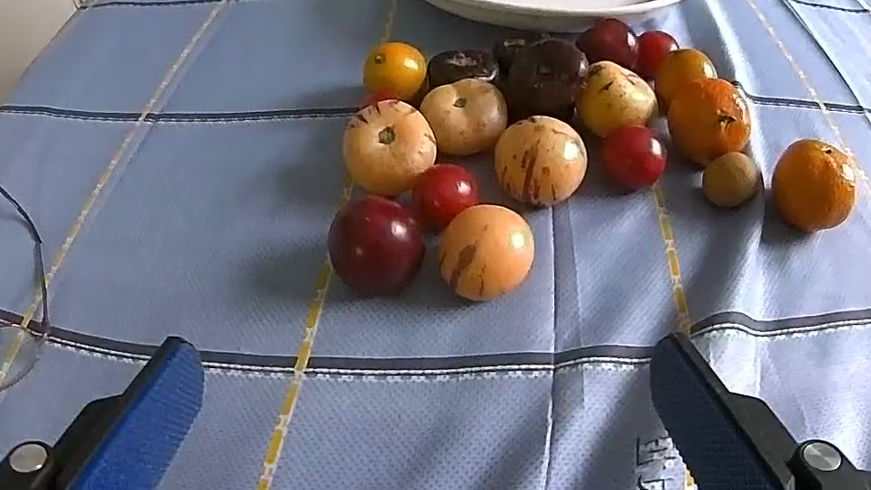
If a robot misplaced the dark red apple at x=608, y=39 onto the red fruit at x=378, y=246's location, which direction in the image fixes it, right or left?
right
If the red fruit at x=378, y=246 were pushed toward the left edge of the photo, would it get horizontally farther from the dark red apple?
yes
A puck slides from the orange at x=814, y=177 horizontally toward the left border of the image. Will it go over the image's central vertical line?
yes
